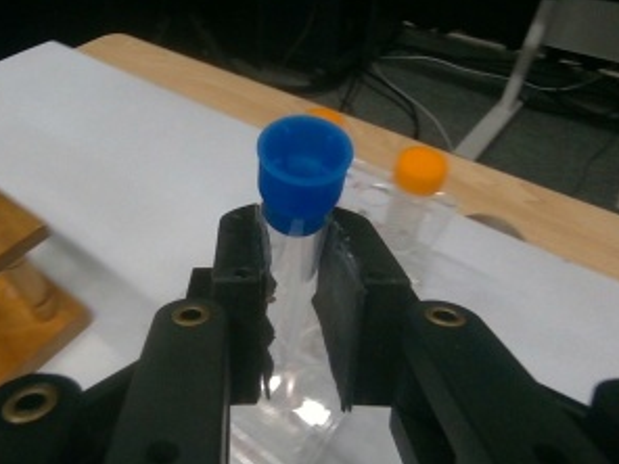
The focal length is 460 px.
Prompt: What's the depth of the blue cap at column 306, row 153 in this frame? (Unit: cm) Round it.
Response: 7 cm

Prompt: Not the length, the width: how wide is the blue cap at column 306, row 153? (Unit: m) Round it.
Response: 0.01 m

